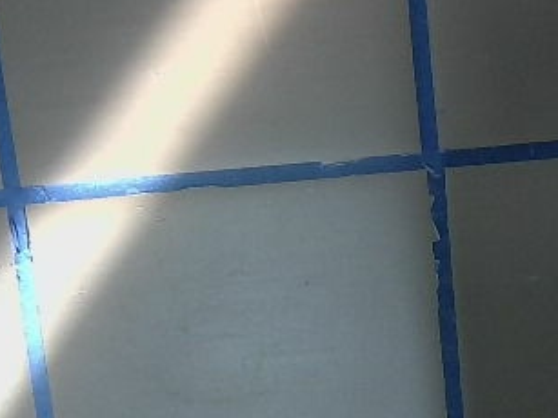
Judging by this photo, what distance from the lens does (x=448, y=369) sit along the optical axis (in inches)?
18.98

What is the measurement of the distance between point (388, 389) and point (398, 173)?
127 millimetres

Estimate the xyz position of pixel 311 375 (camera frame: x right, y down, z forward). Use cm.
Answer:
(1.9, 9.7, 49.4)

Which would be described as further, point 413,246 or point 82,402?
point 82,402

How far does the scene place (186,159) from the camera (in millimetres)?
485

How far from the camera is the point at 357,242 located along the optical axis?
0.478 meters

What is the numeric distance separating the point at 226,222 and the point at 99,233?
73 mm

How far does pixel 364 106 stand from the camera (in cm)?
46.7

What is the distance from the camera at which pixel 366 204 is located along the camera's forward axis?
0.475 meters

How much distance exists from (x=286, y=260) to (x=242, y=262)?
2.5 centimetres

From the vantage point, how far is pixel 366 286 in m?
0.481

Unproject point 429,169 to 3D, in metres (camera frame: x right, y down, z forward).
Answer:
(0.084, -0.022, 0.467)

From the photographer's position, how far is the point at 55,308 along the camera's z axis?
1.668 feet

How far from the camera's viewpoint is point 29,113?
1.619ft

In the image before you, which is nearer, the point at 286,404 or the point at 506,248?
the point at 506,248

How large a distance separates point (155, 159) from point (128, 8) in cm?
8.4

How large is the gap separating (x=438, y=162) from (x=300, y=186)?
7.9 cm

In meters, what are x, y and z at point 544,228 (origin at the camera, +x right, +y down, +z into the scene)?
(0.149, 0.011, 0.463)

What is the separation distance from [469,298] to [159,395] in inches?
7.47

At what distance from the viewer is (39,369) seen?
1.691 ft

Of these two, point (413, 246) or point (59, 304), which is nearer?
point (413, 246)
